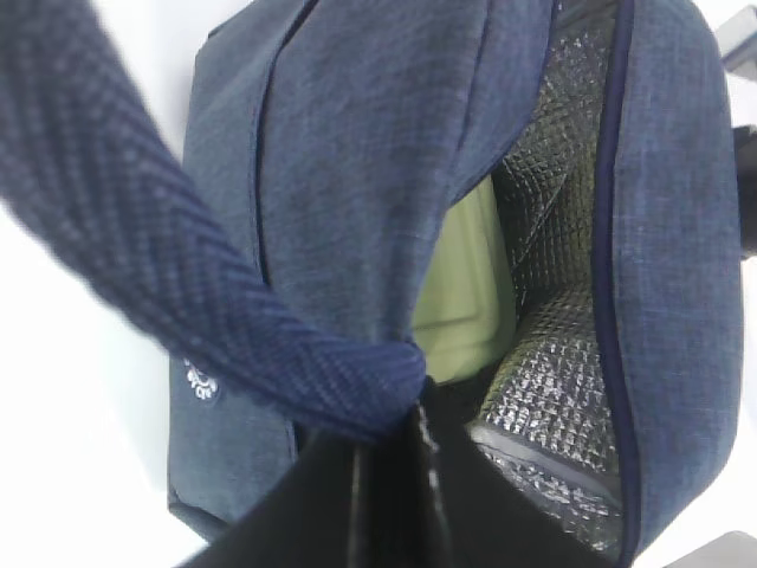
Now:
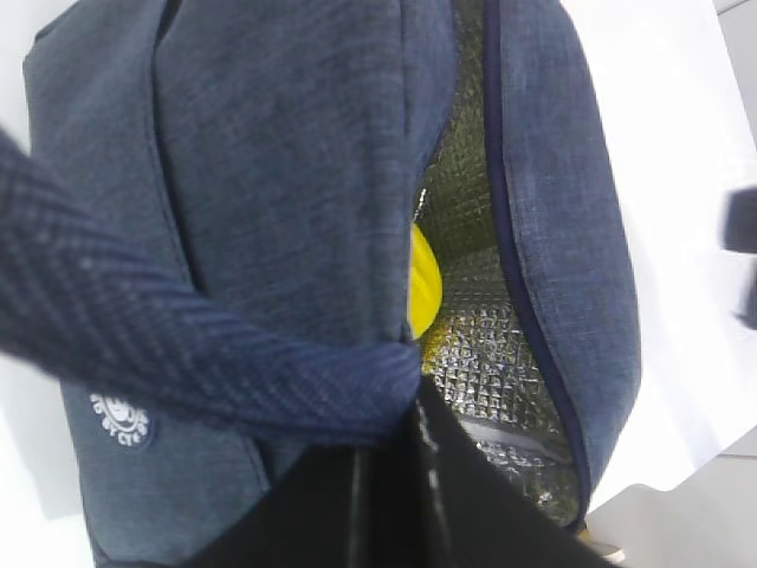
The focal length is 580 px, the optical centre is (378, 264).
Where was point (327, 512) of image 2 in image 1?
on the gripper
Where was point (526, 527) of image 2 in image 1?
on the gripper
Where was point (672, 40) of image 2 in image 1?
out of view
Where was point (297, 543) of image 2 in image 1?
on the gripper
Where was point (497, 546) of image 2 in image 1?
on the gripper
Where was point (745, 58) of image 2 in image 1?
out of view
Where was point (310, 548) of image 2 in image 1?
on the gripper
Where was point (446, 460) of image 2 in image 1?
on the gripper
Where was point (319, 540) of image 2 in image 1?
on the gripper
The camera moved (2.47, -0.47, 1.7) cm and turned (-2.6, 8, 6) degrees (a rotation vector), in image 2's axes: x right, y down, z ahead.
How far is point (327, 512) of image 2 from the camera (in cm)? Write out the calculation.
Match in image 1: it moves with the camera, so can't triangulate
Estimated depth ≈ 7.6 cm
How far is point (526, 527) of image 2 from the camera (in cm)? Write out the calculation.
Match in image 1: it moves with the camera, so can't triangulate
Estimated depth ≈ 7.3 cm
